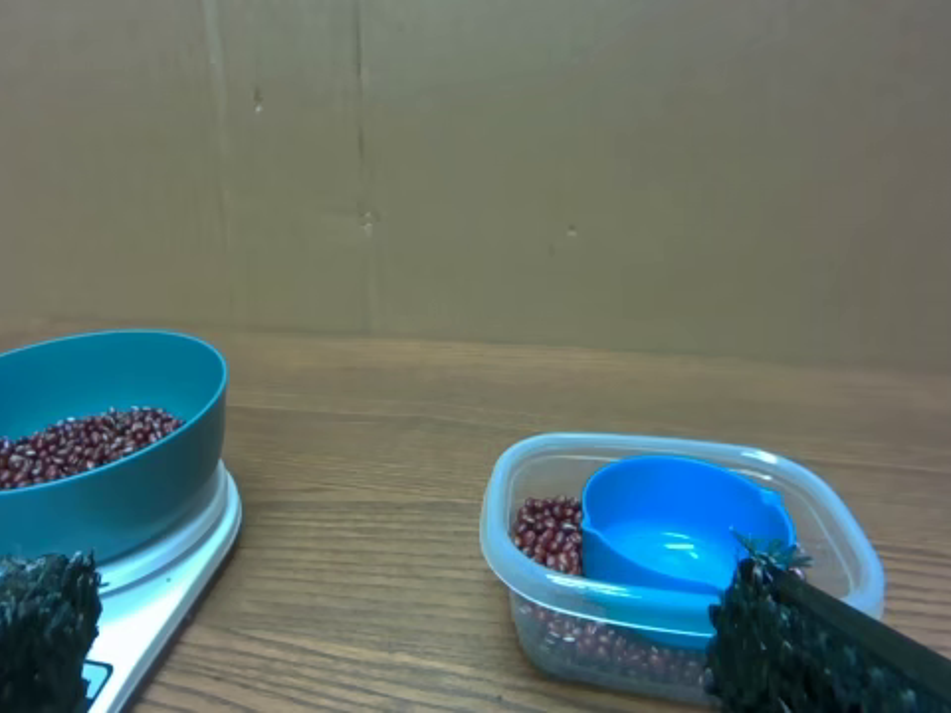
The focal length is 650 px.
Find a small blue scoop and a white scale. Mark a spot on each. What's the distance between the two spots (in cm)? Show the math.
Small blue scoop: at (668, 504), depth ≈ 31.4 cm
White scale: at (157, 577), depth ≈ 32.0 cm
Offset across the image ≈ 25.6 cm
Depth offset = 32.0 − 31.4 = 0.6 cm
Total distance = √(offset across the image² + depth offset²) = √(25.6² + 0.6²) = 25.6 cm
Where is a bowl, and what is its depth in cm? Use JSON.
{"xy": [109, 508], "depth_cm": 28.3}
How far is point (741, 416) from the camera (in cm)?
49.7
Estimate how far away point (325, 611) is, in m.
0.33
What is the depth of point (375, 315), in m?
0.65
